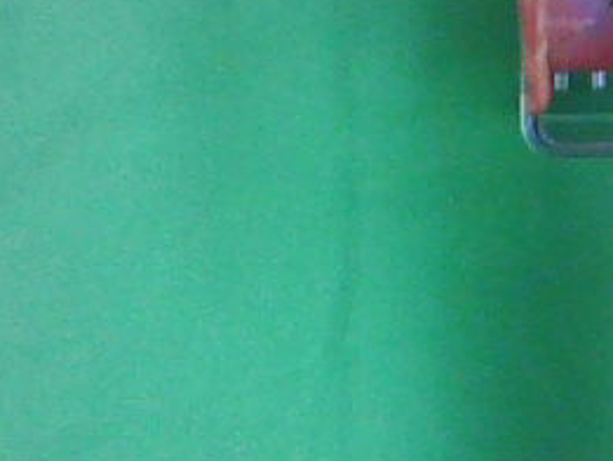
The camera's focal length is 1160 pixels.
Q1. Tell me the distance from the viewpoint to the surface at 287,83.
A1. 34.4 centimeters

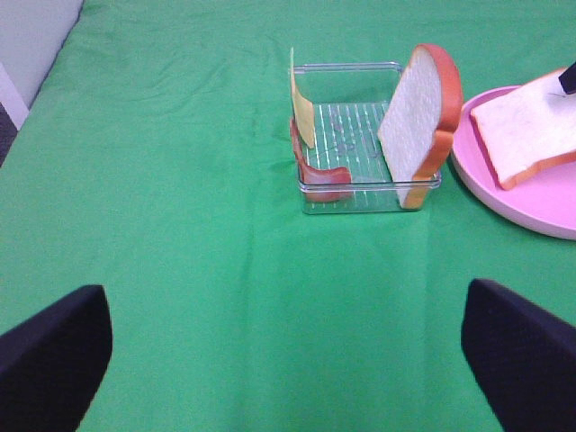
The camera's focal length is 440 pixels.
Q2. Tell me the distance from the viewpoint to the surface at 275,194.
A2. 46.3 centimeters

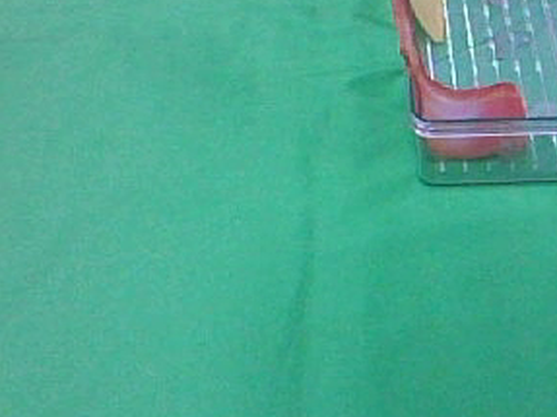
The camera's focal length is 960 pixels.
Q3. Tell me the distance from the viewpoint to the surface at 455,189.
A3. 44.0 centimeters

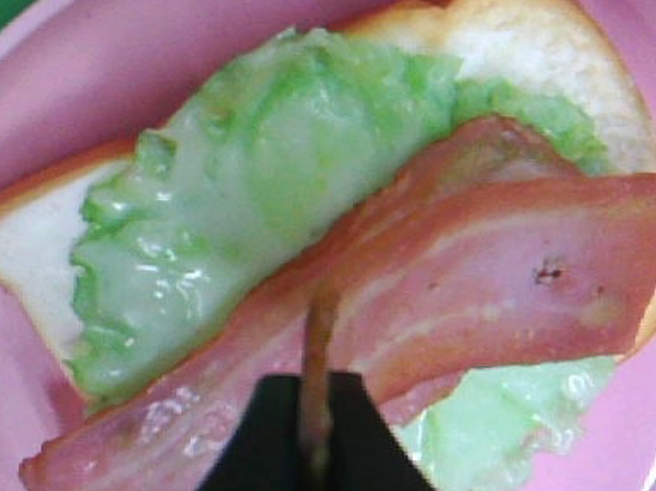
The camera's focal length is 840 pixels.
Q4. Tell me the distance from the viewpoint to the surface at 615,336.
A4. 18.1 centimeters

